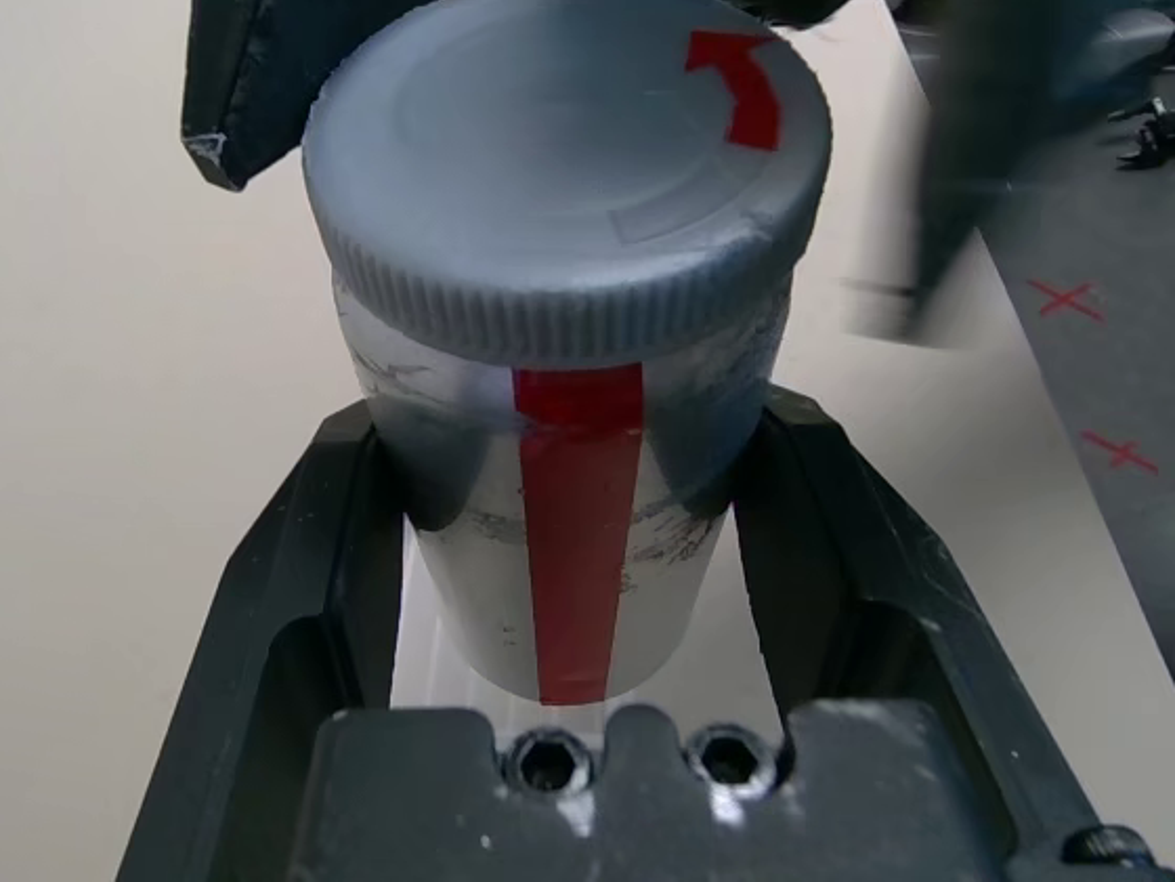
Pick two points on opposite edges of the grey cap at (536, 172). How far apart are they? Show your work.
True size ≈ 4.6 cm
Endpoints: (305, 172), (823, 172)
Size in the image = 823 − 305 = 518 px
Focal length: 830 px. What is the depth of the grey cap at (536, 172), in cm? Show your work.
Distance = focal length × true size ÷ size in the image = 830 × 4.6 ÷ 518 = 7.4 cm
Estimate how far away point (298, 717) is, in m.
0.081
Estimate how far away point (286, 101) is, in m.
0.081
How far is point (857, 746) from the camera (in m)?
0.063
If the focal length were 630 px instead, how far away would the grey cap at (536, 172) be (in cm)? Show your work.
Distance = focal length × true size ÷ size in the image = 630 × 4.6 ÷ 518 = 5.6 cm
